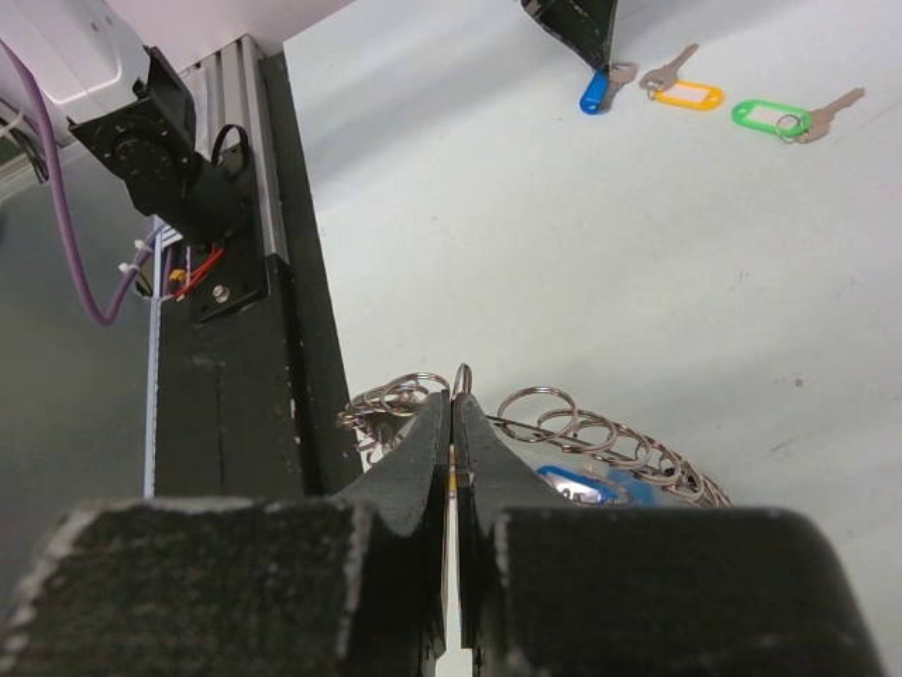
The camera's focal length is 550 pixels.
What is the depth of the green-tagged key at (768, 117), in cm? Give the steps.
True span ≈ 4.7 cm
Endpoints: (734, 110), (808, 126)
Apparent span = √((808 − 734)² + (126 − 110)²) = 76 px
Distance = focal length × true span ÷ apparent span = 550 × 4.7 ÷ 76 = 34.0 cm
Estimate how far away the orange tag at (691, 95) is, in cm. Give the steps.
True span ≈ 4.4 cm
Endpoints: (659, 90), (722, 100)
Apparent span = √((722 − 659)² + (100 − 90)²) = 64 px
Distance = focal length × true span ÷ apparent span = 550 × 4.4 ÷ 64 = 37.8 cm
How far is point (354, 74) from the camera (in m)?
0.551
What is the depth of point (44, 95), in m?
0.352
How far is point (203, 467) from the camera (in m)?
0.387
